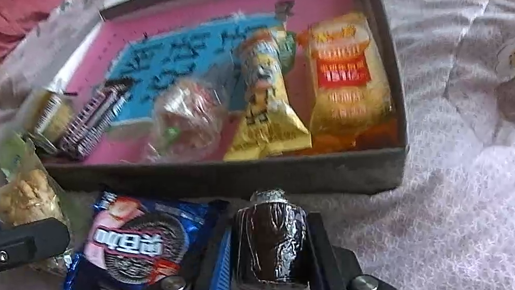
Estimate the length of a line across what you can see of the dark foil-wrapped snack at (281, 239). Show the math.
Actual size ≈ 2.4 cm
Edge pixels: (236, 241), (306, 239)
Apparent size = √((306 - 236)² + (241 - 239)²) = 70 px
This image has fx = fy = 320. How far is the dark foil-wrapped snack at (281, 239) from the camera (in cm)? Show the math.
Depth = focal length × actual size / apparent size = 320 × 2.4 / 70 = 11.0 cm
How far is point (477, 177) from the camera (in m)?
0.125
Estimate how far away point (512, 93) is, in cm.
16.4
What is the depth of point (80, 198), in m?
0.171
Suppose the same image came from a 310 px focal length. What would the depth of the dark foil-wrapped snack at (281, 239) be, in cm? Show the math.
Depth = focal length × actual size / apparent size = 310 × 2.4 / 70 = 10.6 cm
